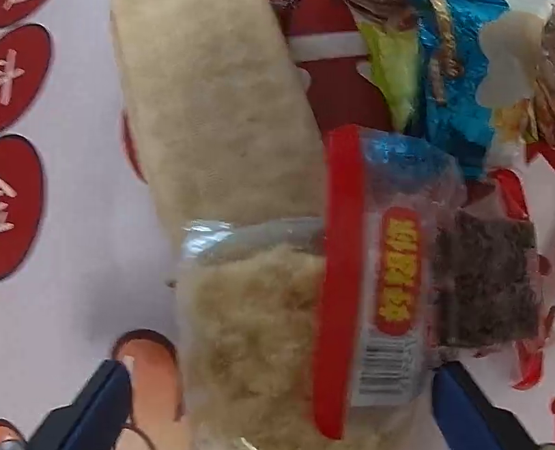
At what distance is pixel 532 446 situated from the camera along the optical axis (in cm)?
6.5

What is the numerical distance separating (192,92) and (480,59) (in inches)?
3.40

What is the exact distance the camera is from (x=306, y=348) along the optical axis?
9.7cm

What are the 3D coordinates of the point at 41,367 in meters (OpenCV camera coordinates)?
(-0.088, 0.052, 0.132)

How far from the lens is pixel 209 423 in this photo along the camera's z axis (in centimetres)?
9.8

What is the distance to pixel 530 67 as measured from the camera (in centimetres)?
10.3

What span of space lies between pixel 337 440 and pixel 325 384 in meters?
0.016

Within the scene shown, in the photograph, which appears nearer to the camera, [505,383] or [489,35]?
[489,35]

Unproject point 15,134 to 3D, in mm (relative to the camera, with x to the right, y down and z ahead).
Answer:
(-113, -41, 153)

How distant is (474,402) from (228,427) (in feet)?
0.198

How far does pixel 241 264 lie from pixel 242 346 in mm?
20

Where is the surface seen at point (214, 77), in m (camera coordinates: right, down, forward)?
(-0.020, -0.047, 0.125)

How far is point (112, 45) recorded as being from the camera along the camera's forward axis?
16.1cm

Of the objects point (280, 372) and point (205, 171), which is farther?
point (205, 171)

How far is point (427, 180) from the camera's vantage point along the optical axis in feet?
0.368

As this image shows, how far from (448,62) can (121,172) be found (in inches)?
4.56

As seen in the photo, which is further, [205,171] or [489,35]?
[205,171]

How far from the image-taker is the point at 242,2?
127 mm

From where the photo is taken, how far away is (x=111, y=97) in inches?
6.08

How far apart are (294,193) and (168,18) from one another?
0.073m

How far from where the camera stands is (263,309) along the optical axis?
100mm
